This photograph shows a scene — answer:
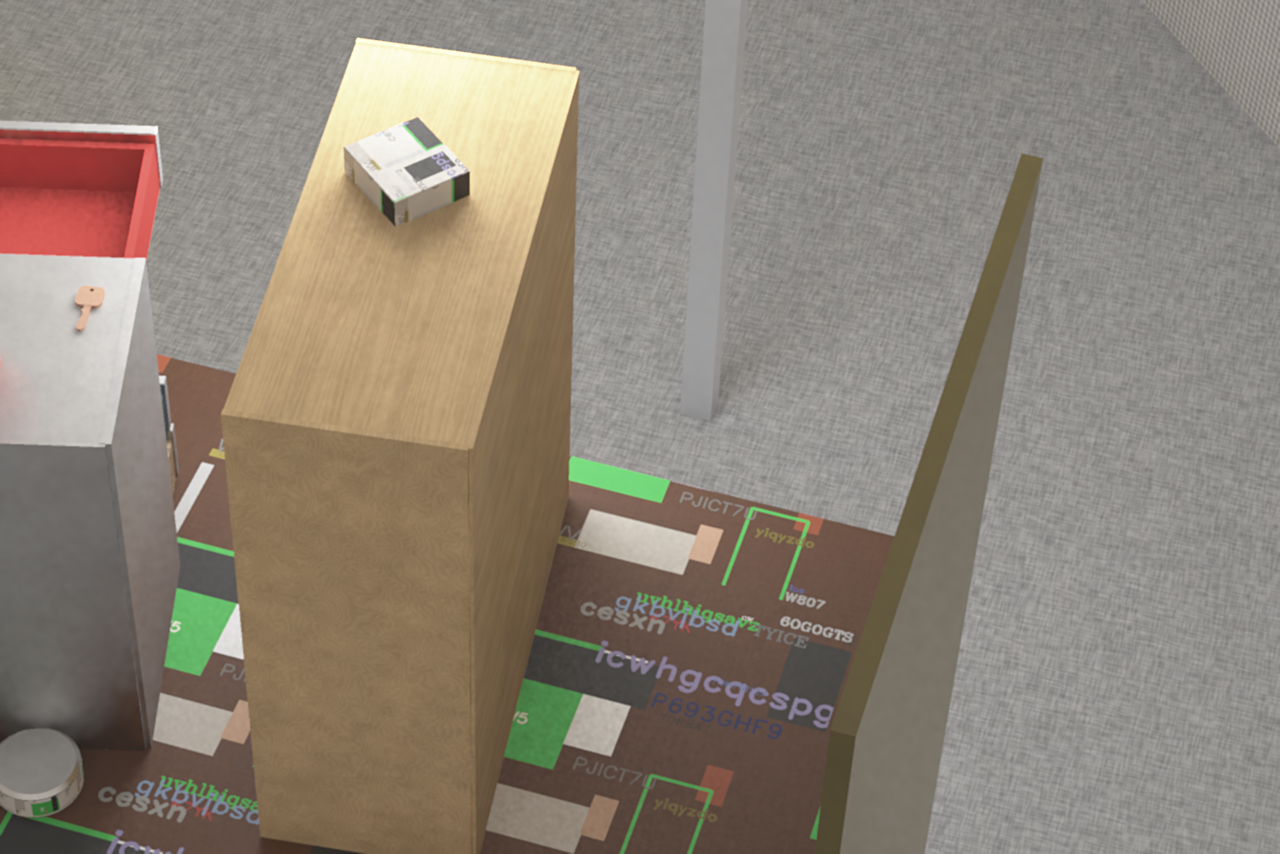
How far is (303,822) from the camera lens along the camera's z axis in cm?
286.2

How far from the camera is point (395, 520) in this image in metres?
2.534

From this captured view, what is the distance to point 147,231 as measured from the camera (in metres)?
2.925

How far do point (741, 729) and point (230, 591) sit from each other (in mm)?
532

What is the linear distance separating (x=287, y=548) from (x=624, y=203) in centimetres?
205.6

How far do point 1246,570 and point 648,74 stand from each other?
1266mm

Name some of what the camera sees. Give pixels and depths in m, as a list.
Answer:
- key (88, 301): 2.761 m
- can (39, 772): 2.890 m

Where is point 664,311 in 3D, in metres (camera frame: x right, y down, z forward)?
(0.035, -0.165, 4.421)

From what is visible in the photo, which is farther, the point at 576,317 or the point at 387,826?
the point at 576,317

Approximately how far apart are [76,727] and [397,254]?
2.059 ft

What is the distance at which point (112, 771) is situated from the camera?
2937mm

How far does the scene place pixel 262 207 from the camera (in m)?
4.542

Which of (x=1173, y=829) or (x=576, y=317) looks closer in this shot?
(x=1173, y=829)

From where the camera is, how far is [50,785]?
288.0 cm

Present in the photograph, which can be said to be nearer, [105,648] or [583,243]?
[105,648]

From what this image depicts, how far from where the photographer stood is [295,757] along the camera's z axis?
2.792m

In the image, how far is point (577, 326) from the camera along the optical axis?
4.394 meters

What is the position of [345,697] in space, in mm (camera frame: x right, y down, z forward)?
(-258, 237, 2716)
